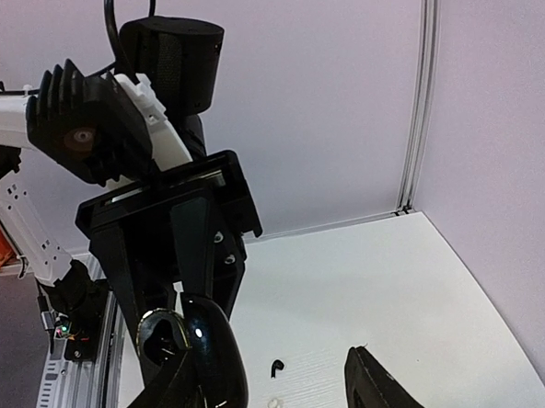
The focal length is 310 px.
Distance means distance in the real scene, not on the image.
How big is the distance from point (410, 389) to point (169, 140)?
1.577 feet

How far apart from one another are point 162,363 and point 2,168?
400 mm

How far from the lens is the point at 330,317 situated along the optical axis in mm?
525

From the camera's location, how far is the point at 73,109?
0.085 meters

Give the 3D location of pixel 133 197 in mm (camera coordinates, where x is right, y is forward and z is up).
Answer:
(-73, 154, 4)

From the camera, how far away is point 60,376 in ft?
1.369

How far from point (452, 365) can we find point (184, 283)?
19.66 inches

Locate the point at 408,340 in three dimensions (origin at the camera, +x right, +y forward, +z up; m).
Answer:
(0.232, 0.467, -0.232)

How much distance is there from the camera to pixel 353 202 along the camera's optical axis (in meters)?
0.765

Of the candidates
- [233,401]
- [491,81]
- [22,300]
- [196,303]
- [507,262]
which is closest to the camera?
[233,401]

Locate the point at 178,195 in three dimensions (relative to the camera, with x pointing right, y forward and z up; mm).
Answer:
(-46, 148, 4)

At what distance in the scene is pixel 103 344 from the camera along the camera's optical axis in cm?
47.9

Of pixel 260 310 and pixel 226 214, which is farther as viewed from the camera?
pixel 260 310

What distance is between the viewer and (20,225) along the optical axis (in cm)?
35.0

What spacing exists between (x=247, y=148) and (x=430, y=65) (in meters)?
0.433

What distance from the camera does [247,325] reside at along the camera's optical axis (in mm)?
522

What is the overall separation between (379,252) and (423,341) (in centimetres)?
22.8

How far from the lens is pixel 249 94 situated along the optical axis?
0.563 meters

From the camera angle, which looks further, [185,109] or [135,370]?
[135,370]

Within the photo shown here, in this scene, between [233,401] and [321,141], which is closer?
[233,401]

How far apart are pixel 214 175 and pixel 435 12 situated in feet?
2.034

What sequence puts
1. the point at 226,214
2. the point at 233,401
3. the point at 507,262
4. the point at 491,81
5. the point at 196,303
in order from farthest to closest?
the point at 507,262 → the point at 491,81 → the point at 226,214 → the point at 196,303 → the point at 233,401

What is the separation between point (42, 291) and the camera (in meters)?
0.438
